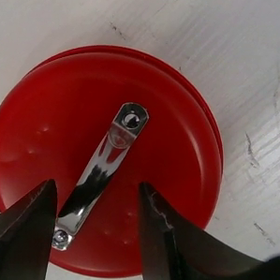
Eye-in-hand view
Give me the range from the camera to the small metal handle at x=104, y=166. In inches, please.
6 in or so.
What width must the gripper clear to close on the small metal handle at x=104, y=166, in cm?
Close to 1 cm.
